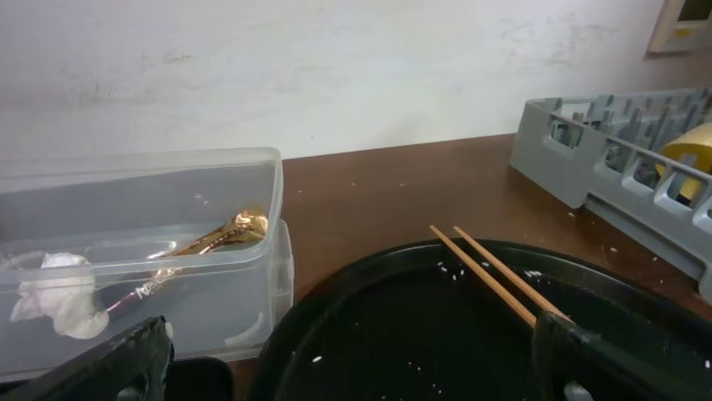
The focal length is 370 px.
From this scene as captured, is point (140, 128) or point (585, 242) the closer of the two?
point (585, 242)

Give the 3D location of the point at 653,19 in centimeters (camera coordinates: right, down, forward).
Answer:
(58.0, -35.1, 72.0)

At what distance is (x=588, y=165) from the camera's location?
1.507 ft

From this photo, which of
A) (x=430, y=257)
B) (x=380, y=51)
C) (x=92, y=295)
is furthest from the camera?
(x=380, y=51)

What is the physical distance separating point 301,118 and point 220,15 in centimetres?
18.5

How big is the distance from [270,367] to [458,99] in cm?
57.1

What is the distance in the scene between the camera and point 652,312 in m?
0.318

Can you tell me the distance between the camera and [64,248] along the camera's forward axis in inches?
16.16

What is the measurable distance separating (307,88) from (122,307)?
1.427 feet

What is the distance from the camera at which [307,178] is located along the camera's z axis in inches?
22.54

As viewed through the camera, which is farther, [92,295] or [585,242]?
[585,242]

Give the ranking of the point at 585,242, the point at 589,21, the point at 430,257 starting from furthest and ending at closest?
the point at 589,21, the point at 585,242, the point at 430,257

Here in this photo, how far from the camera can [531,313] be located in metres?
0.323

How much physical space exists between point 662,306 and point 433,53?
478 millimetres

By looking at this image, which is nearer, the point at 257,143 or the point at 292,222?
the point at 292,222

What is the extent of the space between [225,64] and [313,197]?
0.235m

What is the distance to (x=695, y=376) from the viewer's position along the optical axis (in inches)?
10.70

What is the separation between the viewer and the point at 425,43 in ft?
2.010

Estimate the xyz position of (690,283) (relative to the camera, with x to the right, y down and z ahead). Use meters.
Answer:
(0.331, 0.082, 0.364)

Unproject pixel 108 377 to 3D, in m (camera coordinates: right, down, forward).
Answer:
(-0.048, 0.035, 0.071)

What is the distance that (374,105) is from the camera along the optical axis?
63.8 cm

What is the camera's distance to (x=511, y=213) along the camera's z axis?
19.06 inches

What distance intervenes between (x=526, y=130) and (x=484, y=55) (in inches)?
6.99
